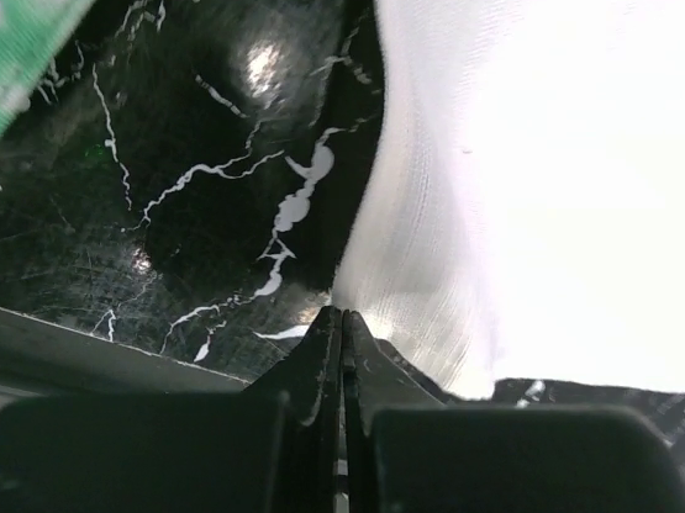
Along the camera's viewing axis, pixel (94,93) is 11 cm out.
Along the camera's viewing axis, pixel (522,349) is 22 cm out.
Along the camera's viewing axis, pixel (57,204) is 12 cm out.
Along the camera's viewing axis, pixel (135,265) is 14 cm out.
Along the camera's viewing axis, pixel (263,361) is 17 cm out.
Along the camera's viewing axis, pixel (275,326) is 16 cm out.
